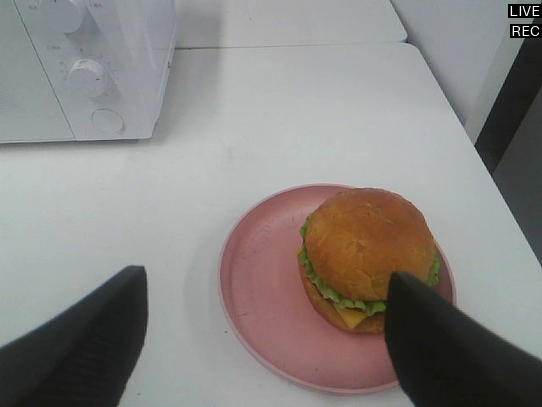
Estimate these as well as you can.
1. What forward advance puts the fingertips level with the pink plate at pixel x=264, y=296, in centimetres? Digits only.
22.8
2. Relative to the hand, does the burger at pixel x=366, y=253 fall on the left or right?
right
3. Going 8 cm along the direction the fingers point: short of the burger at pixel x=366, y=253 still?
Yep
